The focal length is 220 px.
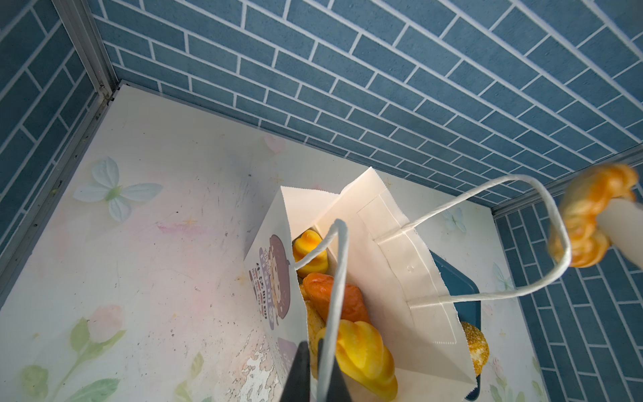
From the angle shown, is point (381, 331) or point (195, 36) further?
point (195, 36)

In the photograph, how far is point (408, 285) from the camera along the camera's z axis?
235mm

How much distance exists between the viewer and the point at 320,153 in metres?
0.597

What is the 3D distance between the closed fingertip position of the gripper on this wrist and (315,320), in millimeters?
164

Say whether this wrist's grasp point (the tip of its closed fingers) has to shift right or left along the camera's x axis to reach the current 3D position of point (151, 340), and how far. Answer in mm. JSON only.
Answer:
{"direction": "left", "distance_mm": 238}

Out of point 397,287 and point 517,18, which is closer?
point 397,287

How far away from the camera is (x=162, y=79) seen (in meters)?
0.468

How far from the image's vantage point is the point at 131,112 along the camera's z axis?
45.2cm

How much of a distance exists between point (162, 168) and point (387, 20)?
1.524 feet

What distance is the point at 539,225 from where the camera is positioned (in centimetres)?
74.7

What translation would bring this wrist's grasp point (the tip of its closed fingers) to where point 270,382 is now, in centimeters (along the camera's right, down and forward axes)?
(-7.0, 19.9, 27.9)

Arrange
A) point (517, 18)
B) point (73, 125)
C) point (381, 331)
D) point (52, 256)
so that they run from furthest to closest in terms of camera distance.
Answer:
1. point (73, 125)
2. point (517, 18)
3. point (52, 256)
4. point (381, 331)

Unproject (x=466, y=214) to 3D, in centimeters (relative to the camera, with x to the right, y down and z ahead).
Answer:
(51.6, -1.5, 75.9)

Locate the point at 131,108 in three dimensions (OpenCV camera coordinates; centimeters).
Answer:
(-36.7, -21.0, 45.7)

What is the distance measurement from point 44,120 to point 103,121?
0.076 metres

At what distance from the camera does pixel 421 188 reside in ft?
2.333

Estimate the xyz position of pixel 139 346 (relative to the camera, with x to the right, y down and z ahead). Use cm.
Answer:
(-25.2, 17.1, 32.7)

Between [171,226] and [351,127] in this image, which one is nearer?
[171,226]

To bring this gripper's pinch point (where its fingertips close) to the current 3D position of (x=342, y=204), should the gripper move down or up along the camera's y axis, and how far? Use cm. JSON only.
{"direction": "up", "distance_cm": 6.6}

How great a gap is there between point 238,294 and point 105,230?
0.762 feet

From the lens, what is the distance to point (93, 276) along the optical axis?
337 mm

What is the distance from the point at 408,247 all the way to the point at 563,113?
58.9 centimetres

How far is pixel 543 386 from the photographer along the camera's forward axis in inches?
24.68

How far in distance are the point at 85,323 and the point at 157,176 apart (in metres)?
0.239

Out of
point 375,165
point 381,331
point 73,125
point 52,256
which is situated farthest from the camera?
point 375,165

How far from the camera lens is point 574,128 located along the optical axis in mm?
533

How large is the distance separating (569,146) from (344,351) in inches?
31.14
